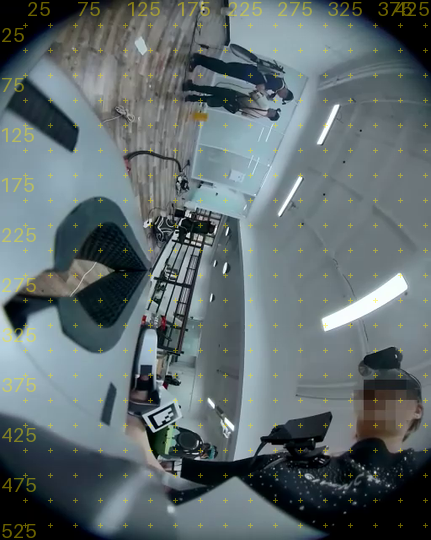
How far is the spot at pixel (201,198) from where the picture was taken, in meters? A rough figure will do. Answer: 4.8 metres.
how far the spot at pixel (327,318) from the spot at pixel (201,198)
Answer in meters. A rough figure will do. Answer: 5.4 metres.
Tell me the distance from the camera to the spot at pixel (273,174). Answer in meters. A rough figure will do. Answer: 3.4 metres.
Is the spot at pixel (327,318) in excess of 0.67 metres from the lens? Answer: Yes.
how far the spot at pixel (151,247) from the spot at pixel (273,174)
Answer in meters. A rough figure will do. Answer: 4.4 metres.
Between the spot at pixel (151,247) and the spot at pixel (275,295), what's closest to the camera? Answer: The spot at pixel (151,247).
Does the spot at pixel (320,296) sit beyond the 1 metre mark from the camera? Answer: Yes.
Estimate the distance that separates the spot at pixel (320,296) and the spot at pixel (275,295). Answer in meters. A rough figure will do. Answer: 1.1 metres.
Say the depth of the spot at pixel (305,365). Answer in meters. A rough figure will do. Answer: 2.0 metres.
